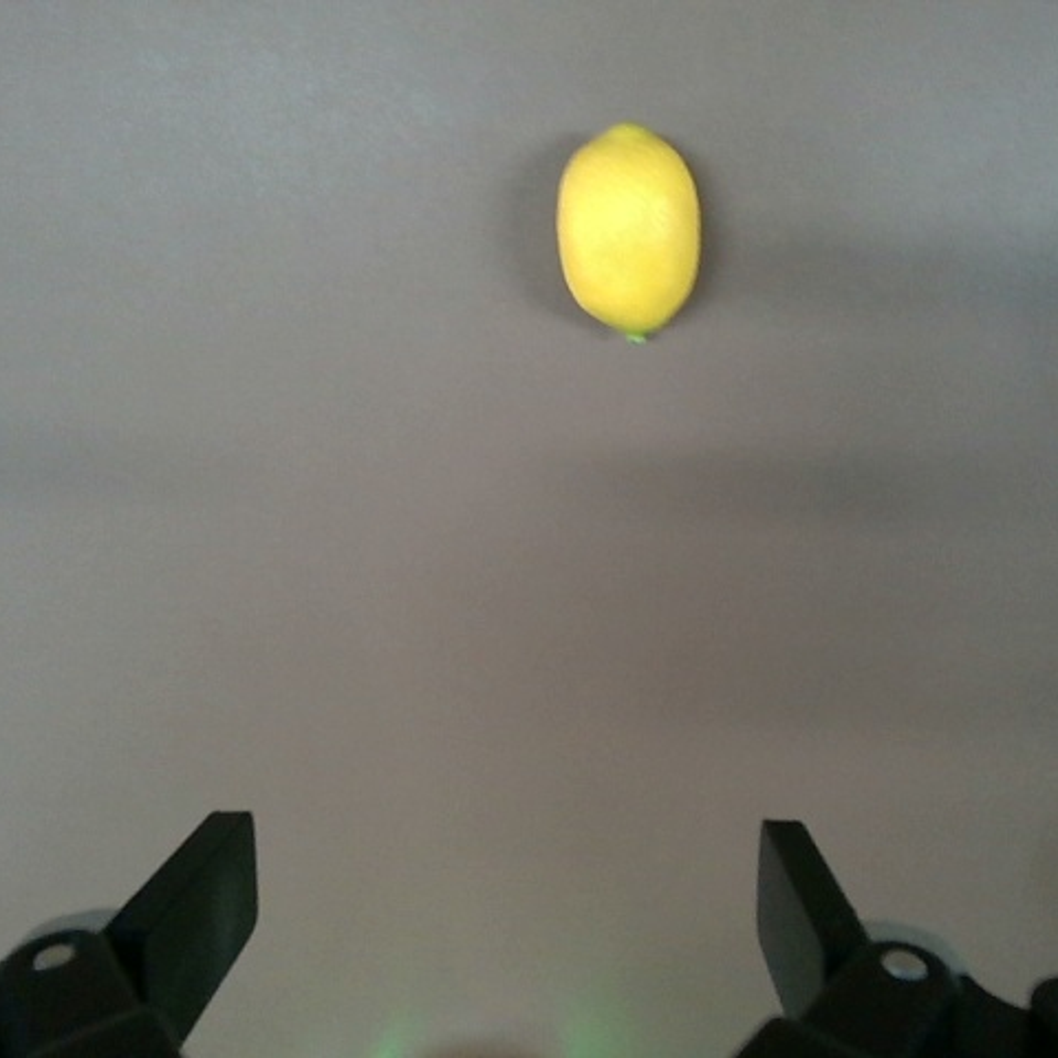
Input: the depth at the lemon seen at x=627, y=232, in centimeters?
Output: 35.5 cm
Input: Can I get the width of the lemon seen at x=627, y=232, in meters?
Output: 0.063 m
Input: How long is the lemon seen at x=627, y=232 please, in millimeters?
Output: 90 mm
